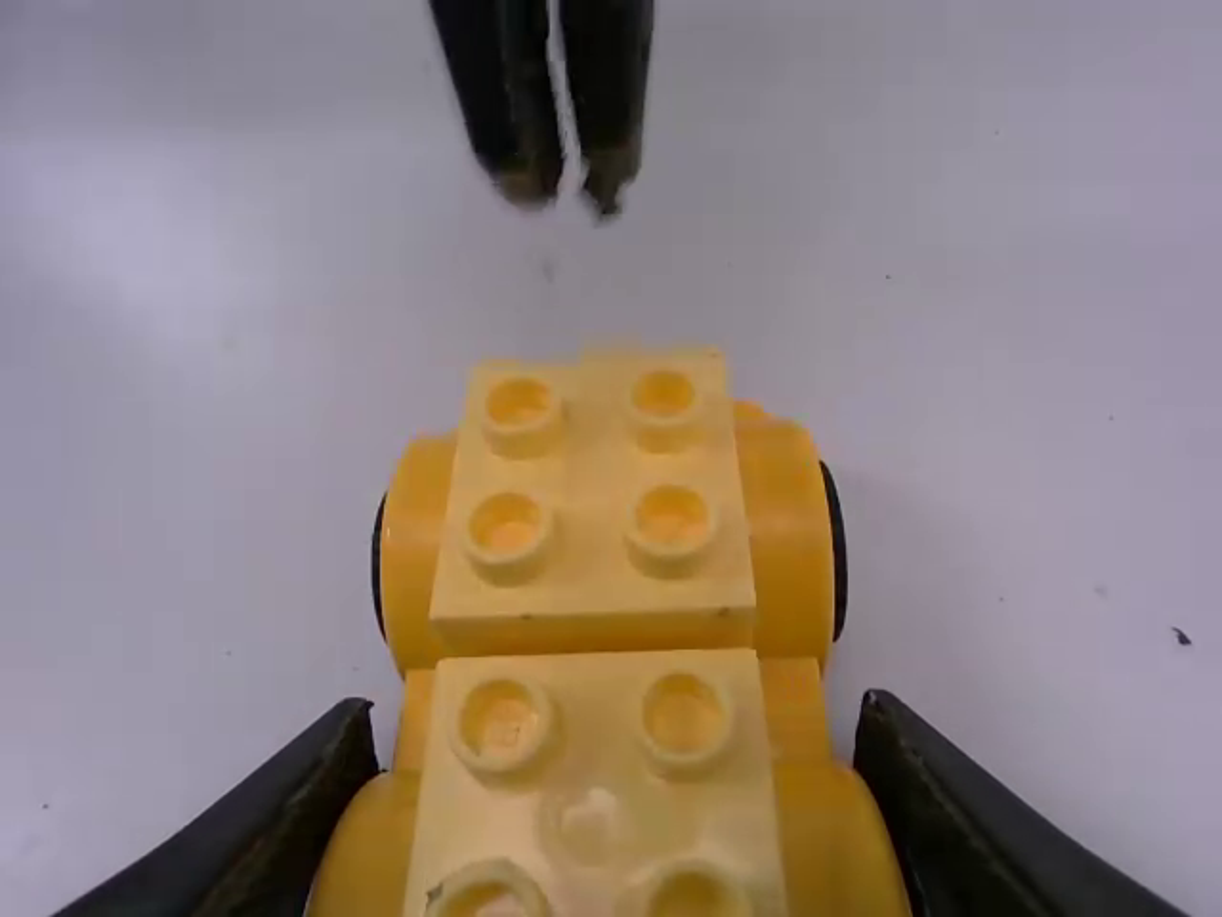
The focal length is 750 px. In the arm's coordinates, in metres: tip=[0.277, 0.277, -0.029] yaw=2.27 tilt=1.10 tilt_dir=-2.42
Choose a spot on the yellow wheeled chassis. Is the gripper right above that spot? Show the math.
Yellow wheeled chassis: pixel (596, 554)
Going straight down, the gripper lands at: (618, 742)
Offset right in the picture ≈ 0.000 m
Offset up in the picture ≈ 0.008 m
Picture right, in the arm's axes = (cos(yaw), sin(yaw)) = (cos(2.27), sin(2.27)) = (-0.644, 0.765)
Picture up, in the arm's axes = (-sin(yaw), cos(yaw)) = (-0.765, -0.644)
Move = offset right × picture right + offset up × picture up = 0.000 × (-0.644, 0.765) + 0.008 × (-0.765, -0.644) = (-0.006, -0.005) m
Goal = tip + move = (0.277, 0.277) + (-0.006, -0.005) = (0.271, 0.272) m
Length of the move = √((-0.006)² + (-0.005)²) = 0.008 m
Lined up (within 0.02 m)? 0.008 < 0.02, so yes
